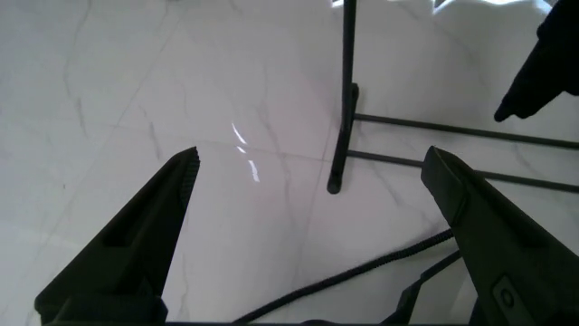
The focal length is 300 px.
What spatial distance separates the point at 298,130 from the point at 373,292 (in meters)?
0.54

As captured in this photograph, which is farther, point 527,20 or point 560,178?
point 527,20

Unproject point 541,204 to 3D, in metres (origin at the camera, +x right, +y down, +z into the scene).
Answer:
(0.696, 0.107, 0.794)

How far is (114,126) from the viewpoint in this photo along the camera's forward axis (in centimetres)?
109.5

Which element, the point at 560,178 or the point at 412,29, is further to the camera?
the point at 412,29

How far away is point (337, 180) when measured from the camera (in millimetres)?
872

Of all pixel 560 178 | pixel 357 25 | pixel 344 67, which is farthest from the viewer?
pixel 357 25

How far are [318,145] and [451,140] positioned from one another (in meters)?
0.41

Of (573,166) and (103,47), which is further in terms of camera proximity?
(103,47)

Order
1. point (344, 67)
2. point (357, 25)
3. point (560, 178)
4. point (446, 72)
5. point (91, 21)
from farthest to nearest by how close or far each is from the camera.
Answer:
point (91, 21), point (357, 25), point (446, 72), point (560, 178), point (344, 67)

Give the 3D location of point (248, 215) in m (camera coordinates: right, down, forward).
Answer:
(-0.115, 0.151, 0.888)

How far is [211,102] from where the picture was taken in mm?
1095

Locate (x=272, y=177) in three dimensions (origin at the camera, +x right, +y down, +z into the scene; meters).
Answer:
(-0.044, 0.038, 0.933)

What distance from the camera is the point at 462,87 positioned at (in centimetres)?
98.9

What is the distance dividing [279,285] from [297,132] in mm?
482

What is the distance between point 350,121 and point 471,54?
551 mm

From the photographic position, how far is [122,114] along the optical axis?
1.12m

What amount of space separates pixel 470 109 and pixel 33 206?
1485 mm

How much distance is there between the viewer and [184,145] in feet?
3.26

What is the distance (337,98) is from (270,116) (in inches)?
9.51

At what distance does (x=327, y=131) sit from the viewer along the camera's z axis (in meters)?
0.98

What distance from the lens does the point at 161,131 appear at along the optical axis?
105.9 centimetres

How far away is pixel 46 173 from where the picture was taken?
3.394 ft
